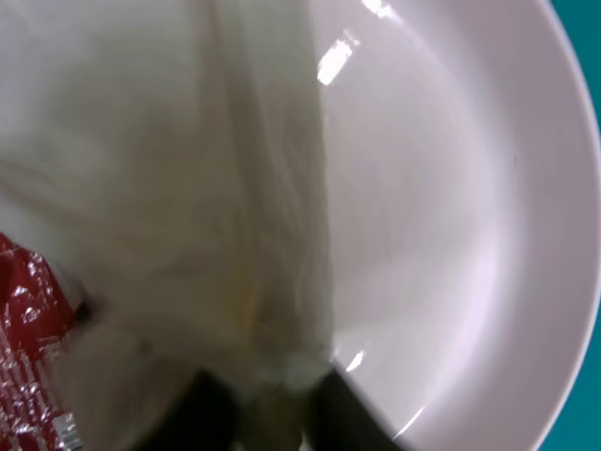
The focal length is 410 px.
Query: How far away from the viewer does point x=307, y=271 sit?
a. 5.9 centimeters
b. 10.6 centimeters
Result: b.
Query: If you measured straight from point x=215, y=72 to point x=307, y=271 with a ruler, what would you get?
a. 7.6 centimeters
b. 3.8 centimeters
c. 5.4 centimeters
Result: c.
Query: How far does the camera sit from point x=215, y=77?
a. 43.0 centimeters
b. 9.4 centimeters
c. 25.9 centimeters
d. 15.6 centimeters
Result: b.
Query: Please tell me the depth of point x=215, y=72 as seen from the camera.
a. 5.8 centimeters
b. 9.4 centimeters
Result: b.
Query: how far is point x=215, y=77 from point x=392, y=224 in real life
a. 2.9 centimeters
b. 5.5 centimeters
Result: b.
